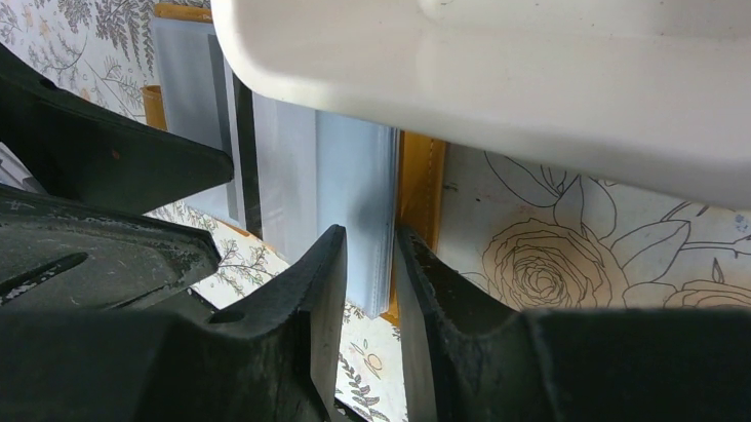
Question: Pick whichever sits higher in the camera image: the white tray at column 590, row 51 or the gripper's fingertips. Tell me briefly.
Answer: In the camera image, the white tray at column 590, row 51 appears higher than the gripper's fingertips.

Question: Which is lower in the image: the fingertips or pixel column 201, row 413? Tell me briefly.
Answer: Pixel column 201, row 413 is lower in the image.

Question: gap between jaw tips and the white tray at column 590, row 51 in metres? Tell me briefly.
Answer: Approximately 0.088 metres.

